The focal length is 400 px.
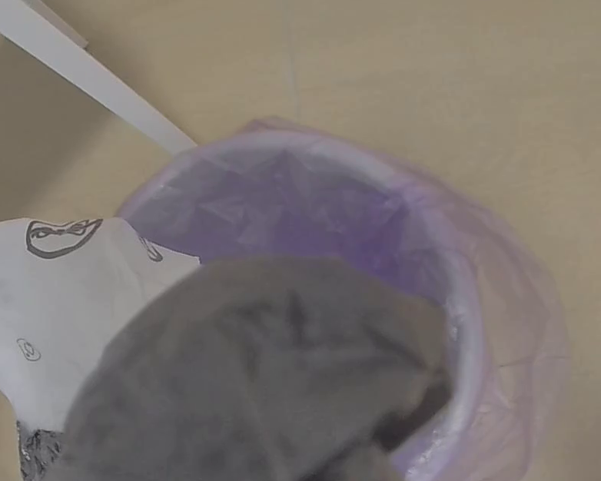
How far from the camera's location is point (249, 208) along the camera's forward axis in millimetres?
260

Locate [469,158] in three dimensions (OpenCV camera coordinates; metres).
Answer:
(0.185, -0.082, 0.440)

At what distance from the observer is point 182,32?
1.778 ft

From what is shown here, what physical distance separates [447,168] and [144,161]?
0.379 m

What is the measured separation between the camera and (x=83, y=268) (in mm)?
100

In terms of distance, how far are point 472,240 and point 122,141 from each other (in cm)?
48.8

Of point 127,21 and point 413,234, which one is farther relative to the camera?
point 127,21

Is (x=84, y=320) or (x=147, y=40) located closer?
(x=84, y=320)

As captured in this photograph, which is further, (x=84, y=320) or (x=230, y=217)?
(x=230, y=217)

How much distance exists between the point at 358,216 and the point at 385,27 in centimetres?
35.5

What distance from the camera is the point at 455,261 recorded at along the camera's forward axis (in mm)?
199

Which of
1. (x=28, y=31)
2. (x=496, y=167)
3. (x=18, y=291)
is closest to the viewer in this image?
(x=18, y=291)

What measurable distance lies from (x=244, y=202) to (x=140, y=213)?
6.7 cm

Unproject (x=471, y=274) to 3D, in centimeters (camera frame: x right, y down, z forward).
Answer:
(8.2, 1.7, 19.7)

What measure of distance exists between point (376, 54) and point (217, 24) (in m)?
0.238

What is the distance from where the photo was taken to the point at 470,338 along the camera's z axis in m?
0.193

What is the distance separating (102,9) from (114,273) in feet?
2.337

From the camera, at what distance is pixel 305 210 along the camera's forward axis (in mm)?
258

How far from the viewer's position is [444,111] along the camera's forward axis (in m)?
0.451

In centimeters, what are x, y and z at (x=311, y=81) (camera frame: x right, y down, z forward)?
(2.1, -19.4, 48.9)

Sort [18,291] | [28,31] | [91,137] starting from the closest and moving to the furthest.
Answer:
1. [18,291]
2. [28,31]
3. [91,137]

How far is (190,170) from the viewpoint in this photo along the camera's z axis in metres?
0.232

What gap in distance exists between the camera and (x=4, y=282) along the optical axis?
0.302ft
